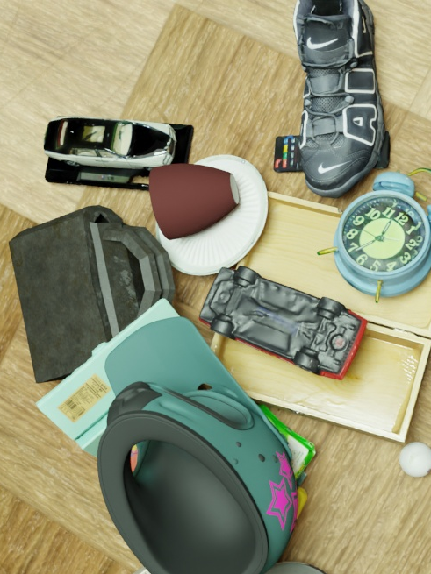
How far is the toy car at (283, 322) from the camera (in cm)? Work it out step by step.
Opposite edges: (208, 292), (357, 351)
Actual size across the view ≈ 17.9 cm
Size in the image = sqrt((357 - 208)^2 + (351 - 292)^2) = 160 px
Focal length ≈ 810 px
Distance from the camera = focal length * actual size / size in the image = 810 * 17.9 / 160 = 90.6 cm
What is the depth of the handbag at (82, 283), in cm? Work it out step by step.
Opposite edges: (33, 226), (64, 378)
Actual size across the view ≈ 19.0 cm
Size in the image = sqrt((64 - 33)^2 + (378 - 226)^2) = 155 px
Distance from the camera = focal length * actual size / size in the image = 810 * 19.0 / 155 = 99.3 cm
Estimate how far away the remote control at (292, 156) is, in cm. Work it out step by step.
Opposite edges: (274, 154), (390, 149)
Actual size across the view ≈ 13.9 cm
Size in the image = sqrt((390 - 274)^2 + (154 - 149)^2) = 116 px
Distance from the camera = focal length * actual size / size in the image = 810 * 13.9 / 116 = 97.1 cm
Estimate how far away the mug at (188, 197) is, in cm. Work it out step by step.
Opposite edges: (149, 197), (239, 197)
Actual size across the view ≈ 10.5 cm
Size in the image = 239 - 149 = 90 px
Distance from the camera = focal length * actual size / size in the image = 810 * 10.5 / 90 = 94.5 cm
